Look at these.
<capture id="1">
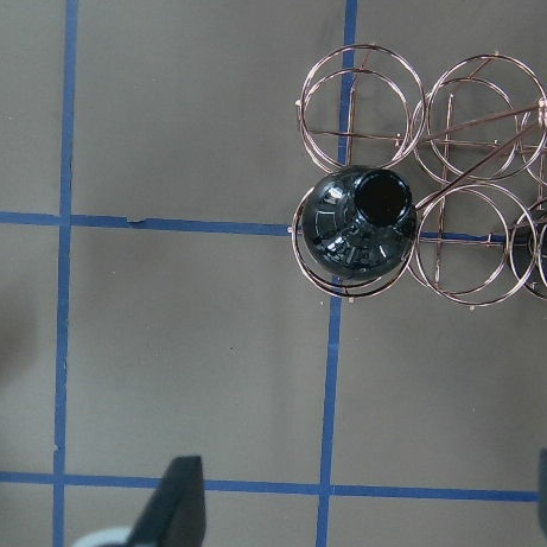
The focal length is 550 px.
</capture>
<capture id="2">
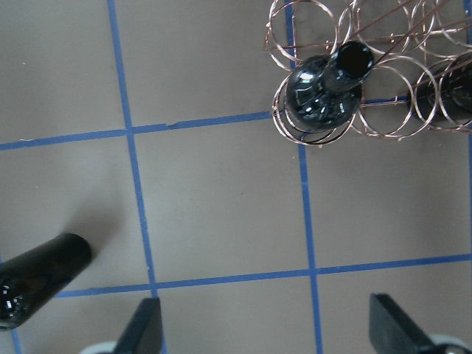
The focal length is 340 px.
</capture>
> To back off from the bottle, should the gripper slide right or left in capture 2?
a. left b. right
b
